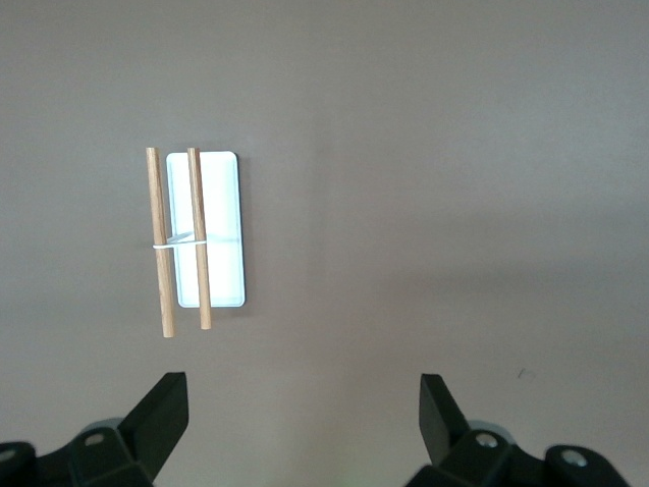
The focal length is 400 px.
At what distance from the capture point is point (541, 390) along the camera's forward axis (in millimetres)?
640

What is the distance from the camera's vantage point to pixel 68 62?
0.59 m

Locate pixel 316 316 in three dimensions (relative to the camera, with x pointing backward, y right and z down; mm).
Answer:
(-634, -13, 117)

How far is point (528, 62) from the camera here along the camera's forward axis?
570 mm

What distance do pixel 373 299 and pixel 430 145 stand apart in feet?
0.83

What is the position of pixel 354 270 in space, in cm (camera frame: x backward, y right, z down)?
(-62.2, 4.7, 4.3)

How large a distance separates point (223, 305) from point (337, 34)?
444mm

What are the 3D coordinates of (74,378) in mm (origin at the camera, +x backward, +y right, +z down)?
(-663, -422, 229)

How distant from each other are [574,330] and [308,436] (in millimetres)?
470

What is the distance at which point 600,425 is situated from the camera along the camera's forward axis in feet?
2.12

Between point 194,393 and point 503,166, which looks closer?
point 503,166

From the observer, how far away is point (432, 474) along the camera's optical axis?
0.08 m

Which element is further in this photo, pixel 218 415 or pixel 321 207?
pixel 218 415

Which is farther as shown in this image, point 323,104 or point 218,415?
point 218,415

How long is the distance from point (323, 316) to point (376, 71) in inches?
14.98

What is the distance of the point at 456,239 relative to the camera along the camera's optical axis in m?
0.61

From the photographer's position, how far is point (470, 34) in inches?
22.30

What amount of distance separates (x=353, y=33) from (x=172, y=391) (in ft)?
1.87

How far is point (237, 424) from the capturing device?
26.21 inches

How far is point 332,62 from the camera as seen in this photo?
1.897ft

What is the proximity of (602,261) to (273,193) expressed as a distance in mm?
523
